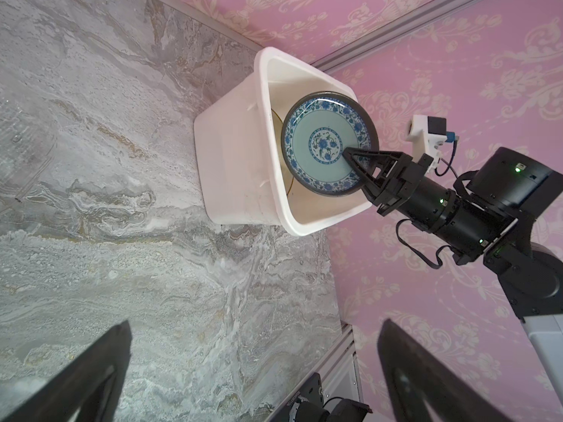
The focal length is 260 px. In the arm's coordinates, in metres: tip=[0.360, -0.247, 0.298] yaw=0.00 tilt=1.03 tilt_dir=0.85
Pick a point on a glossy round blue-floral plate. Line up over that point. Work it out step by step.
Glossy round blue-floral plate: pixel (326, 124)
Where the gripper would land: (60, 284)
Gap right in the picture ~ 0.272 m
Gap up in the picture ~ 0.210 m
Picture right, in the arm's axes = (cos(yaw), sin(yaw)) = (cos(0.00), sin(0.00)) = (1.000, 0.000)
Picture up, in the arm's axes = (-sin(yaw), cos(yaw)) = (0.000, 1.000)
Move = gap right * picture right + gap up * picture up = 0.272 * (1.000, 0.000) + 0.210 * (0.000, 1.000) = (0.272, 0.210) m
Target = tip + move = (0.360, -0.247) + (0.272, 0.210) = (0.632, -0.037) m
Length of the move = sqrt(0.272**2 + 0.210**2) = 0.344 m
Lined up before moving (within 0.02 m)? 0.344 >= 0.02, so no
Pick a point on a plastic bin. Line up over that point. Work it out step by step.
Plastic bin: pixel (238, 147)
Where the gripper would land: (60, 284)
Gap right in the picture ~ 0.157 m
Gap up in the picture ~ 0.164 m
Picture right, in the arm's axes = (cos(yaw), sin(yaw)) = (cos(0.00), sin(0.00)) = (1.000, 0.000)
Picture up, in the arm's axes = (-sin(yaw), cos(yaw)) = (0.000, 1.000)
Move = gap right * picture right + gap up * picture up = 0.157 * (1.000, 0.000) + 0.164 * (0.000, 1.000) = (0.157, 0.164) m
Target = tip + move = (0.360, -0.247) + (0.157, 0.164) = (0.517, -0.083) m
Length of the move = sqrt(0.157**2 + 0.164**2) = 0.227 m
Lined up before moving (within 0.02 m)? 0.227 >= 0.02, so no
